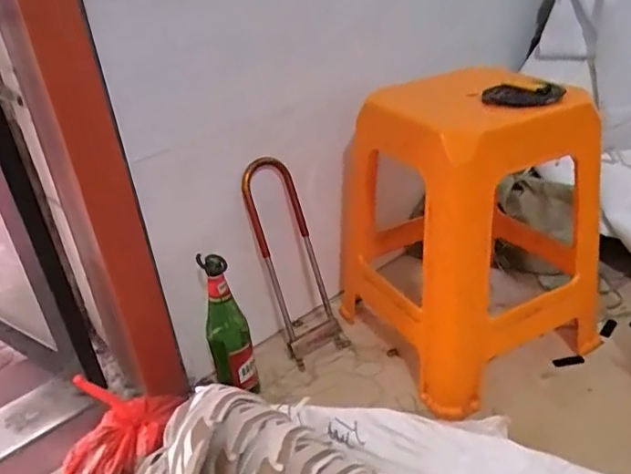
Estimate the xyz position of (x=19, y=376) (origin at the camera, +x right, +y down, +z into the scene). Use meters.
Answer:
(-0.553, 0.262, 1.046)

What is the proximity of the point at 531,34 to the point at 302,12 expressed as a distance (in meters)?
0.930

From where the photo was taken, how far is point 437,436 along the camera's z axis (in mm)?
700

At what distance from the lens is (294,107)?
3.285 feet

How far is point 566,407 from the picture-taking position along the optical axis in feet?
3.269

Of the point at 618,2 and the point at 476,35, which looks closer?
the point at 618,2

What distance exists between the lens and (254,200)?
108.8 cm

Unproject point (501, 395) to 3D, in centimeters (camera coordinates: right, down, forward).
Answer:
(34.6, 29.5, 104.2)

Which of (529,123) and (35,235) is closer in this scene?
(529,123)

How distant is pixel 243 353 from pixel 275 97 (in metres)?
0.423

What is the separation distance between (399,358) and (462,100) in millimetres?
475

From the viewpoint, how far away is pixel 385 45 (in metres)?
1.145

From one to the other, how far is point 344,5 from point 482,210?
424mm

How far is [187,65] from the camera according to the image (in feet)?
2.133

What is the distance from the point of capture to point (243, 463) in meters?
0.580

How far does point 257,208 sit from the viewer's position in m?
1.111

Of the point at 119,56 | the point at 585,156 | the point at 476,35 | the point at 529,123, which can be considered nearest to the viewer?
the point at 119,56

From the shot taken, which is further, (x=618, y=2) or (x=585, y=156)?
(x=618, y=2)

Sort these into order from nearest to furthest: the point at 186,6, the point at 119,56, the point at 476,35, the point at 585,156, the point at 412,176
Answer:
the point at 186,6
the point at 119,56
the point at 585,156
the point at 412,176
the point at 476,35

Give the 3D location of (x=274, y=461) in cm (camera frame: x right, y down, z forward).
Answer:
(-4.2, 23.1, 57.4)

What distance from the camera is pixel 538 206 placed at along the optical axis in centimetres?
126.7

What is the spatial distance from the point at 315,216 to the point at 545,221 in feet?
1.741

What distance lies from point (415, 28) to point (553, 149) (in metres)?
0.521
